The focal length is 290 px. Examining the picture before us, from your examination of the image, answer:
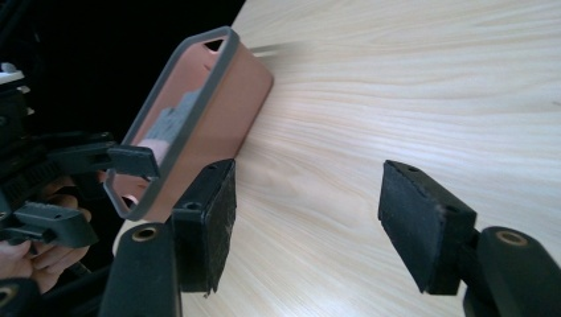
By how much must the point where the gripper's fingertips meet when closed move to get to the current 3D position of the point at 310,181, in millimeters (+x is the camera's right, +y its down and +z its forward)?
(21, 16, 172)

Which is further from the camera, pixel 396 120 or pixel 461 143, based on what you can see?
pixel 396 120

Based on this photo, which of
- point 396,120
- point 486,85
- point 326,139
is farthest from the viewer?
point 326,139

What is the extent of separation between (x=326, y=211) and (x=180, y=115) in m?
0.264

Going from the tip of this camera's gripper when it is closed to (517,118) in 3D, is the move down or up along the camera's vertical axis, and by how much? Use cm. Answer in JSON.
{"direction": "up", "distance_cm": 3.3}

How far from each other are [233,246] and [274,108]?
179 millimetres

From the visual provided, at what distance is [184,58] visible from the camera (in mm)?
486

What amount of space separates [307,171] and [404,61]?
5.46 inches

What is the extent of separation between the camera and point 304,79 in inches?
14.20

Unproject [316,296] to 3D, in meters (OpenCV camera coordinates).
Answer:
(0.029, 0.111, 0.230)

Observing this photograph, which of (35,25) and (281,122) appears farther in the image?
(35,25)

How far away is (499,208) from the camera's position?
17.4cm

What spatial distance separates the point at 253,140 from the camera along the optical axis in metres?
0.380

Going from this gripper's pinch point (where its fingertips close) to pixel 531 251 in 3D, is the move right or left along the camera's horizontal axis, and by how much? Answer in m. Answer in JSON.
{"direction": "right", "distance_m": 0.044}

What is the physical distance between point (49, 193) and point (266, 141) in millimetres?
219

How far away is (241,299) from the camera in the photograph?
0.281 m

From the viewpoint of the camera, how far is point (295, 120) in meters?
0.339

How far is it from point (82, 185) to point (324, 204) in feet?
0.683

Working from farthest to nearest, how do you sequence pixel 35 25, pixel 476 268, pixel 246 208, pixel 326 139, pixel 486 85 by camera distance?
pixel 35 25 > pixel 246 208 > pixel 326 139 > pixel 486 85 > pixel 476 268

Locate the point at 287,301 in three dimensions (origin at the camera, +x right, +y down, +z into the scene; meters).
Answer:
(0.007, 0.123, 0.245)

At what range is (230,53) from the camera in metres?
0.343

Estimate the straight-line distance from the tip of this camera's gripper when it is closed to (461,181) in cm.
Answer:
14.0

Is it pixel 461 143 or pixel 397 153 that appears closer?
pixel 461 143

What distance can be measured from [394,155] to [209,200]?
0.196 metres

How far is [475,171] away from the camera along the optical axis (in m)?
0.191

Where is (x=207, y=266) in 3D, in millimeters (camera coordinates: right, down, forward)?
(-18, 27, 72)

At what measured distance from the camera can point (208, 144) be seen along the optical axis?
1.161 ft
